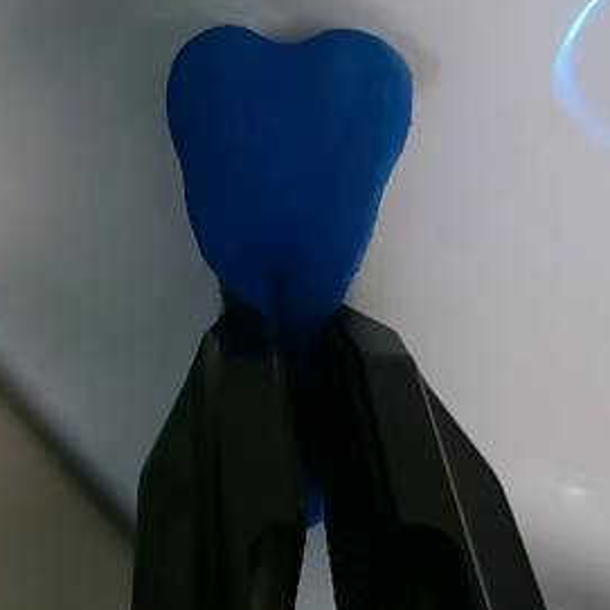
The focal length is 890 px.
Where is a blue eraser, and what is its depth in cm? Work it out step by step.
Pixel: (289, 131)
Edges: (284, 341), (290, 43)
Size in pixels = √((290 - 284)² + (341 - 43)²) = 298 px
Real size ≈ 4.1 cm
Depth = focal length · real size / size in pixels = 890 · 4.1 / 298 = 12.2 cm
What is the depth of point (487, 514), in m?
0.088
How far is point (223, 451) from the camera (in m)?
0.091
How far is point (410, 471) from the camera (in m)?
0.092
